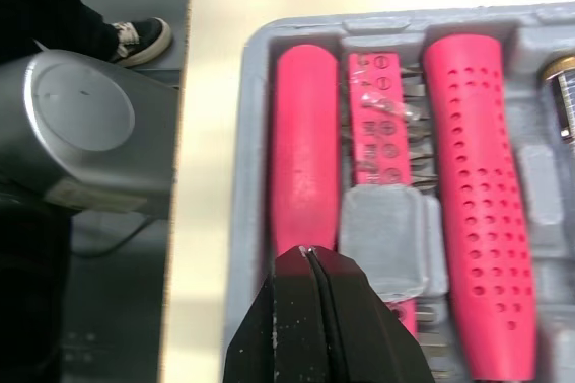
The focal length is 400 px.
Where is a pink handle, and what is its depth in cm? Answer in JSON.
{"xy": [302, 143], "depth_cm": 11.1}
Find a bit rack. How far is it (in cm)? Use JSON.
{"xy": [379, 113], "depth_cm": 11.8}
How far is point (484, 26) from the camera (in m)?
0.119
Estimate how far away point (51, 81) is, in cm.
20.8
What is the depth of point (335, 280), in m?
0.074
